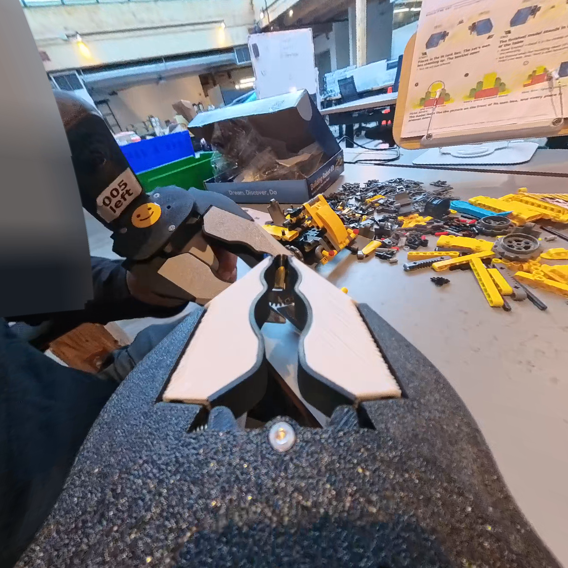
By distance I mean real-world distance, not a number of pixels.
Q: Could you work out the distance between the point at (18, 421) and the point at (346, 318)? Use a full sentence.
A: In the real scene, the point at (18, 421) and the point at (346, 318) are separated by 23.8 centimeters, point to point.
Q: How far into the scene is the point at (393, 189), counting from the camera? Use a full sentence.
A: Along the camera's viewing axis, the point at (393, 189) is 48.3 centimeters out.
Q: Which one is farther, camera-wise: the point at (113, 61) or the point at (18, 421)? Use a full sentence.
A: Between the point at (18, 421) and the point at (113, 61), the one that lies farther from the camera is the point at (113, 61).
